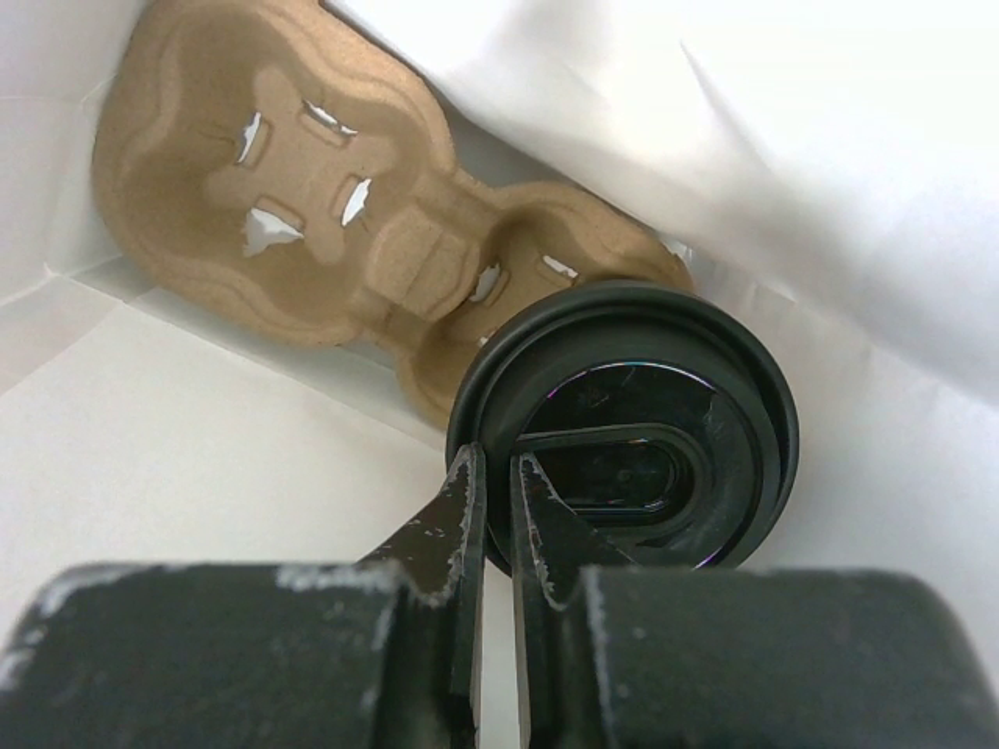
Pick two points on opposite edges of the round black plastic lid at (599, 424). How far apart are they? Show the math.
True span ≈ 8.7 cm
Endpoints: (449, 427), (796, 422)
Span in the image = √((796 − 449)² + (427 − 422)²) = 347 px
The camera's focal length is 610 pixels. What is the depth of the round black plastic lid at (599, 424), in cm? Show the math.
Depth = focal length × true span ÷ span in the image = 610 × 8.7 ÷ 347 = 15.3 cm
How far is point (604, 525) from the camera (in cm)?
15.1
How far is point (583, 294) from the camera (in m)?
0.15
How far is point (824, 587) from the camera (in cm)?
3.4
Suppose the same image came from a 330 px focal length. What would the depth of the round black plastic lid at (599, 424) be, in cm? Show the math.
Depth = focal length × true span ÷ span in the image = 330 × 8.7 ÷ 347 = 8.3 cm
